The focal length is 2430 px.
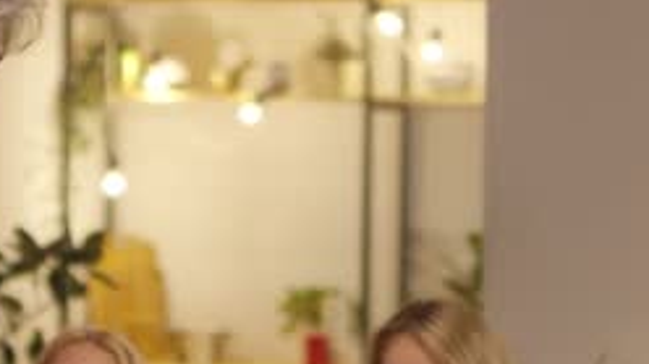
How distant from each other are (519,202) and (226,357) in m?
2.35

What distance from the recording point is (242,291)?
7430mm

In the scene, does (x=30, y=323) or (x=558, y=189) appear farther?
(x=30, y=323)

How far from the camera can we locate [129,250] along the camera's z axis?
7.42 m

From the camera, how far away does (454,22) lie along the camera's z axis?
7257mm

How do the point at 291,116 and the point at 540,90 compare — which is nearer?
the point at 540,90

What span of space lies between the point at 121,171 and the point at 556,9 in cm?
261

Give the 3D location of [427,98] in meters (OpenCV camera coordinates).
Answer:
(0.31, -0.25, 7.21)

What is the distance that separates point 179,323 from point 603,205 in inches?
101

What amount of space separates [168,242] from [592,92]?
2.57m

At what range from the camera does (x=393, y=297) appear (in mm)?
7275

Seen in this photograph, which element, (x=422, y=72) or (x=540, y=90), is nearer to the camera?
(x=540, y=90)

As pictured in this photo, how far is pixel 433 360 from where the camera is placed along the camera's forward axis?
3947mm

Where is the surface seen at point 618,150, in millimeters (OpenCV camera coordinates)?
(621, -66, 5162)

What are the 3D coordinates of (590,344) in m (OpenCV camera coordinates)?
(0.56, 0.35, 5.19)

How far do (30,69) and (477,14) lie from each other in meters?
1.33

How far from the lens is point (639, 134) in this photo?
5150 millimetres

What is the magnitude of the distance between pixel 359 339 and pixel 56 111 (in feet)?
3.80

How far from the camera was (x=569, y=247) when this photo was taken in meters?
5.20

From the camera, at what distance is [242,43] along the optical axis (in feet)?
24.2

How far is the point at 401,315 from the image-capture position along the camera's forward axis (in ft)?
13.2
